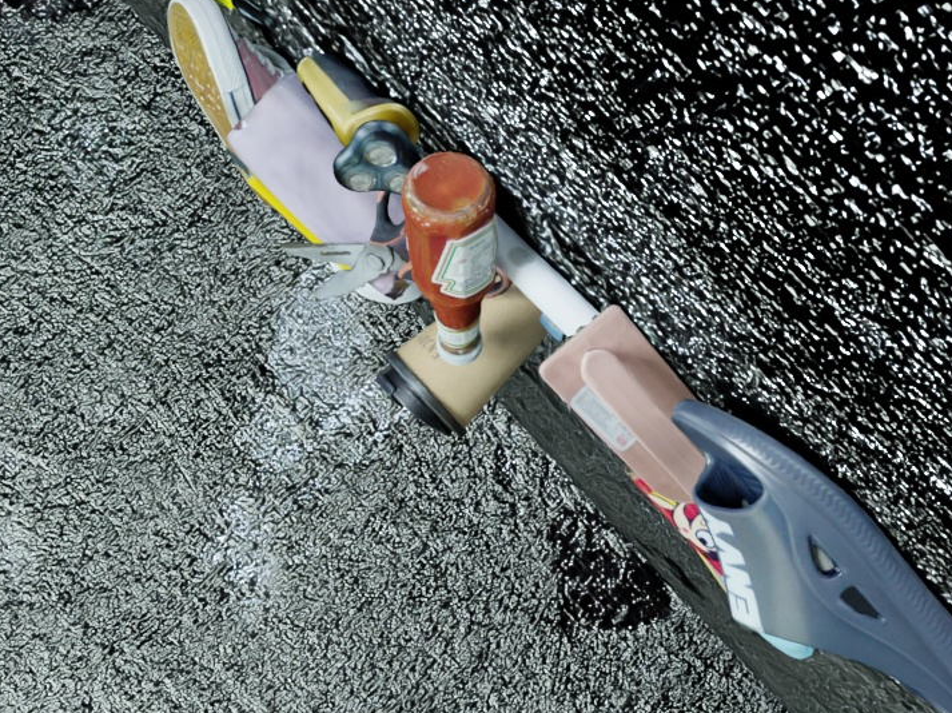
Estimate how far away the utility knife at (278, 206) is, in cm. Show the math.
Opposite edges: (224, 140), (359, 247)
Actual span across the view: about 15.8 cm
Span in pixels = sqrt((359 - 224)^2 + (247 - 140)^2) = 172 px
Focal length: about 1230 px
Depth = focal length * actual span / span in pixels = 1230 * 15.8 / 172 = 113.0 cm
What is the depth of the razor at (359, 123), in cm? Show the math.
Opposite edges: (330, 55), (379, 191)
Actual span across the view: about 10.1 cm
Span in pixels = sqrt((379 - 330)^2 + (191 - 55)^2) = 145 px
Depth = focal length * actual span / span in pixels = 1230 * 10.1 / 145 = 85.7 cm
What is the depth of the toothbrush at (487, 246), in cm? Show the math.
Opposite edges: (424, 157), (567, 337)
Actual span across the view: about 15.8 cm
Span in pixels = sqrt((567 - 424)^2 + (337 - 157)^2) = 230 px
Depth = focal length * actual span / span in pixels = 1230 * 15.8 / 230 = 84.5 cm
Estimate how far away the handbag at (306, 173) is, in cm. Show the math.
Opposite edges: (248, 113), (400, 282)
Actual span across the view: about 19.7 cm
Span in pixels = sqrt((400 - 248)^2 + (282 - 113)^2) = 227 px
Depth = focal length * actual span / span in pixels = 1230 * 19.7 / 227 = 106.7 cm
